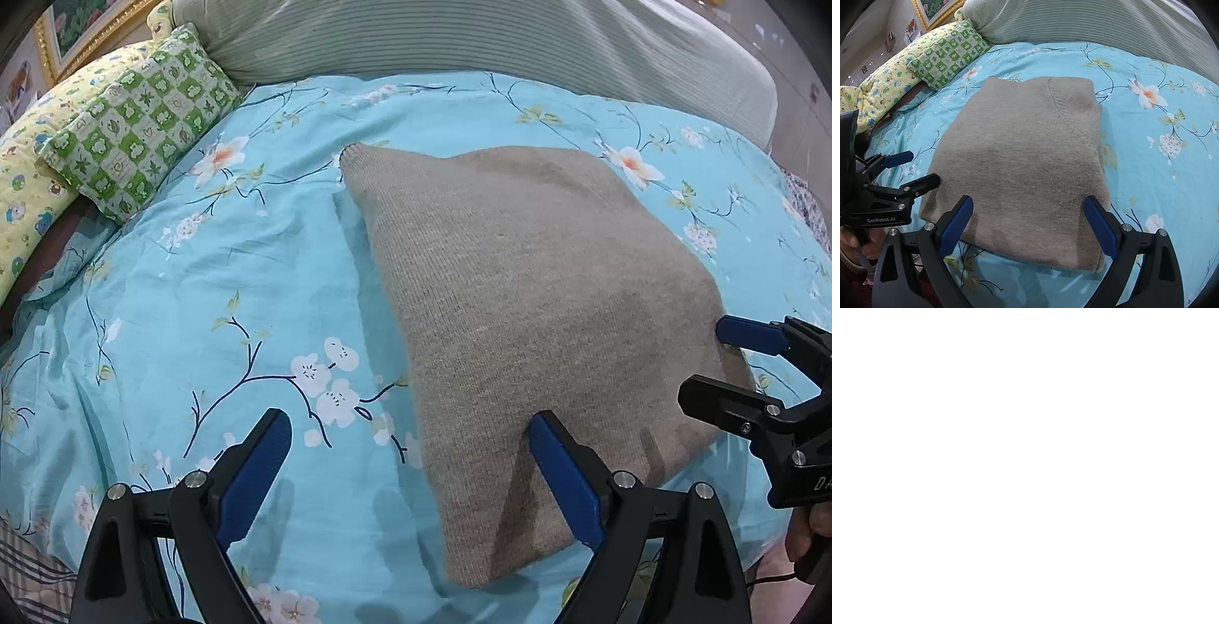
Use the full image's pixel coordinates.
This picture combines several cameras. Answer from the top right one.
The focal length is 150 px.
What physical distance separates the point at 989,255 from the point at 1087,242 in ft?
0.354

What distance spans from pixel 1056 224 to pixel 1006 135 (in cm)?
10.0

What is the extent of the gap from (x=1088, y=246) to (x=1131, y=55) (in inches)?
19.13

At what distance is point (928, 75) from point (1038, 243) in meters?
0.627

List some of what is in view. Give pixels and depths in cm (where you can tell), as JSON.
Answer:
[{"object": "folded sweater", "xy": [1024, 154], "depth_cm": 13.3}, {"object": "yellow patterned pillow", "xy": [883, 88]}]

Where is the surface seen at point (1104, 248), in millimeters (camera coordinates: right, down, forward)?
(46, 55, 66)

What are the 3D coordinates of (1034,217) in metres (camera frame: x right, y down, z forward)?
(0.005, 0.054, 0.120)

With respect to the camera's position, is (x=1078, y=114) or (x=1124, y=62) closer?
(x=1078, y=114)

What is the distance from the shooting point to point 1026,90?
0.197 meters

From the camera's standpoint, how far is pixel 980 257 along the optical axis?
0.434 ft

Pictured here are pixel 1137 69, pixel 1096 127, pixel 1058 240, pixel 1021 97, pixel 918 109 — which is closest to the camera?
pixel 1058 240

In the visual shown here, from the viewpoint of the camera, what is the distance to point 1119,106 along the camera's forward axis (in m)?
0.210

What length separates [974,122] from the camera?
0.170m

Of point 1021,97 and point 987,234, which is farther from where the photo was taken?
point 1021,97

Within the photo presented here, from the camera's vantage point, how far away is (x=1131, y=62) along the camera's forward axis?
10.17 inches

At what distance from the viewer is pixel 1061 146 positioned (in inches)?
5.07

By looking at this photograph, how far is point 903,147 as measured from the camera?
0.991ft

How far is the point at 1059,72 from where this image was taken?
0.962 ft
